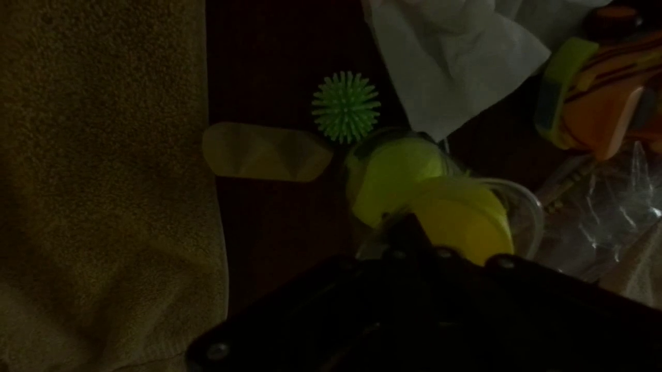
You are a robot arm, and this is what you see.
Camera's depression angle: 50 degrees
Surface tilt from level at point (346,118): 18 degrees
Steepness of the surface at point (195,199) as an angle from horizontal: 10 degrees
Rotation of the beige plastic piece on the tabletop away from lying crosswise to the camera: 13 degrees
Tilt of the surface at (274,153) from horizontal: 29 degrees
